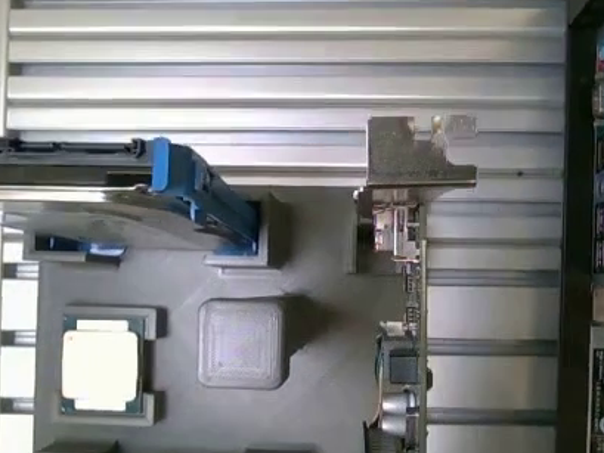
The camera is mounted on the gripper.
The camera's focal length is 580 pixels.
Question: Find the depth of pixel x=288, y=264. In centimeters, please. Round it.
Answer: The range from the camera to pixel x=288, y=264 is 33cm.

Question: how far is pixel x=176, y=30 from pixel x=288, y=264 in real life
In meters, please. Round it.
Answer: In the real scene, pixel x=288, y=264 and pixel x=176, y=30 are separated by 0.16m, point to point.

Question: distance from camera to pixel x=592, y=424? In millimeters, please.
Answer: From the viewpoint of this photo, pixel x=592, y=424 is 289mm away.

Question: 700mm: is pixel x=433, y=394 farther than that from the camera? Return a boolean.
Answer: False

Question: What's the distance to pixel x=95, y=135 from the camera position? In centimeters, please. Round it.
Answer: Pixel x=95, y=135 sits 36cm from the camera.

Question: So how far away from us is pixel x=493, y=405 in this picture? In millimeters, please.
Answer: The distance between the lens and pixel x=493, y=405 is 315mm.

